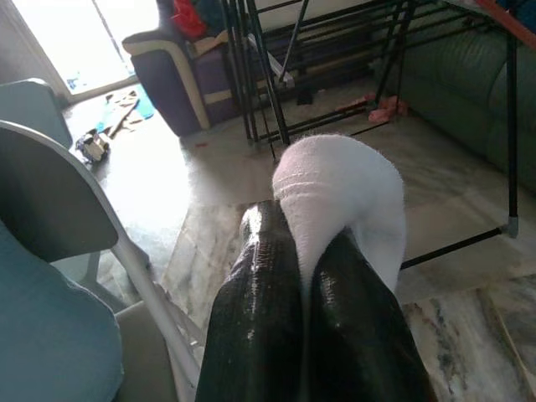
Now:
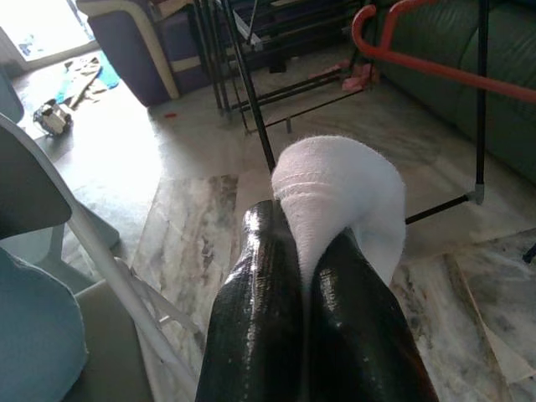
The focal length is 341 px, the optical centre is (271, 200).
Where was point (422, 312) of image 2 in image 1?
[455, 350]
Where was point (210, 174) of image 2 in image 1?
[238, 201]
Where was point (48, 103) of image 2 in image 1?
[89, 133]
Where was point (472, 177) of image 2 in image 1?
[505, 210]
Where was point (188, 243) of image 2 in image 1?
[216, 269]
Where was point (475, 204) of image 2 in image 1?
[509, 238]
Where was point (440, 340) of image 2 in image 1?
[475, 381]
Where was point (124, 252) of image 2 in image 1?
[153, 276]
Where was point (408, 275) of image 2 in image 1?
[438, 310]
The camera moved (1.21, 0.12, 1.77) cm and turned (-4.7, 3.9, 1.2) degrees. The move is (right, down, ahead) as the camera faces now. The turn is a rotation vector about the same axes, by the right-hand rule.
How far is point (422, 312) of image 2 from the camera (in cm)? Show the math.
Match in image 1: (455, 350)
Lens distortion: small
With the camera's turn undone = (455, 350) rotated by (4.7, -3.9, -1.2) degrees = (424, 310)
Parallax in x = 424 - 422 = 2 px, too small to triangulate
Depth ~ 79.9 cm
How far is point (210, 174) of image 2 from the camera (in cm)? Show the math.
Match in image 1: (238, 201)
Lens distortion: small
With the camera's turn undone = (238, 201) rotated by (4.7, -3.9, -1.2) degrees = (214, 174)
Parallax in x = 214 - 210 = 4 px, too small to triangulate
Depth ~ 122.2 cm
